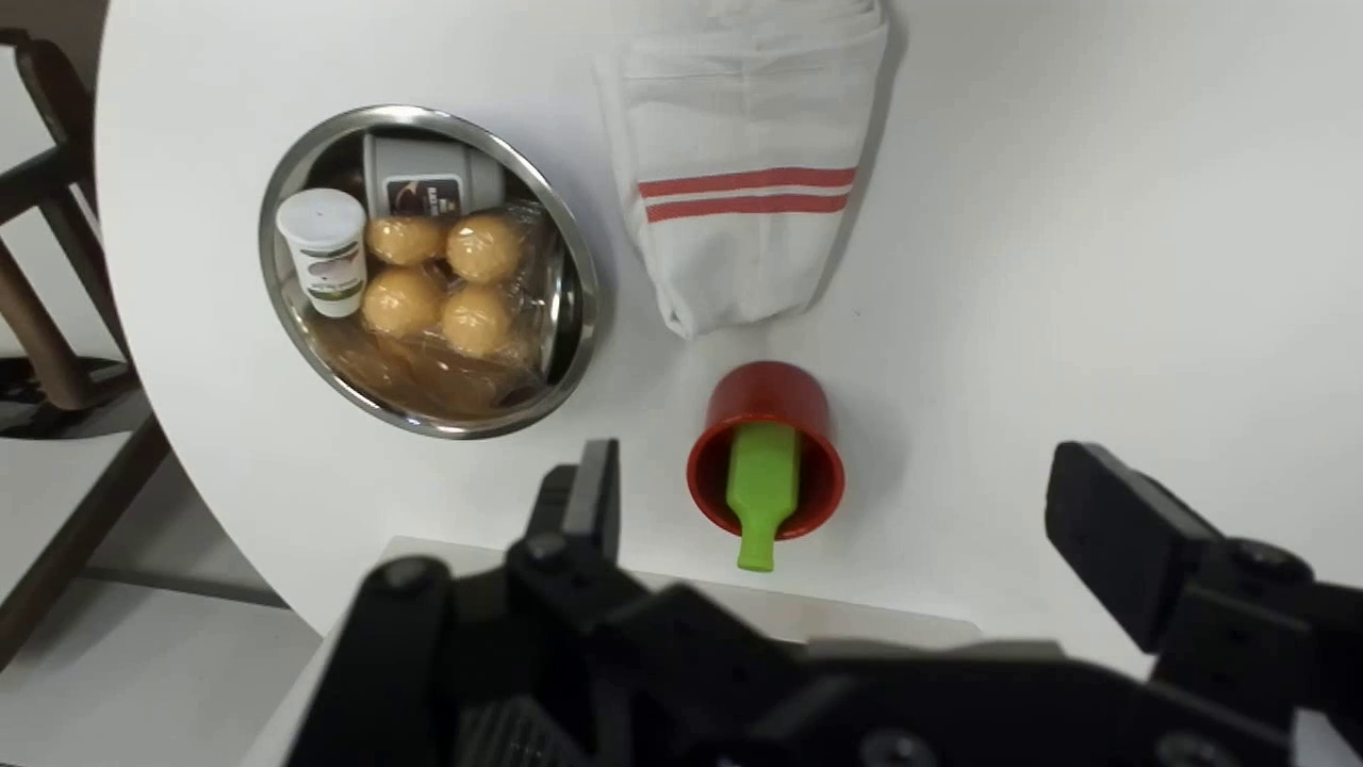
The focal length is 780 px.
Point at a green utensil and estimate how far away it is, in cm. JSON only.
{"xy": [764, 454], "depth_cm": 45.5}
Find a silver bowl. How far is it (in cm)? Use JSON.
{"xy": [570, 333], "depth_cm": 46.1}
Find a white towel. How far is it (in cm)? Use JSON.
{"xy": [740, 94], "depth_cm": 40.4}
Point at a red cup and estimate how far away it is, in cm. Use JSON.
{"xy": [769, 390], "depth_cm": 45.9}
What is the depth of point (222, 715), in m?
0.847
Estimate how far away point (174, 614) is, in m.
0.930
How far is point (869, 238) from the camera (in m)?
0.447
